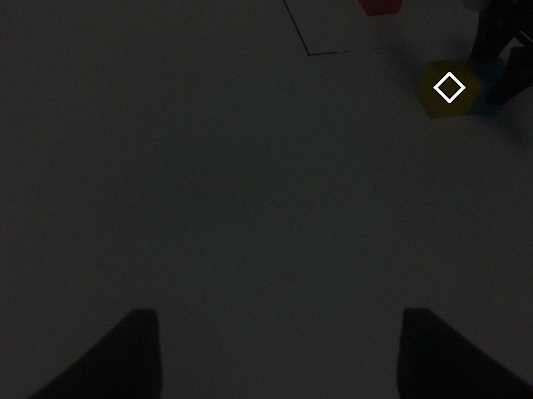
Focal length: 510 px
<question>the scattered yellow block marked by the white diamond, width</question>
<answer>5.8 cm</answer>
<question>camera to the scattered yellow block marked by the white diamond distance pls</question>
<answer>46.0 cm</answer>
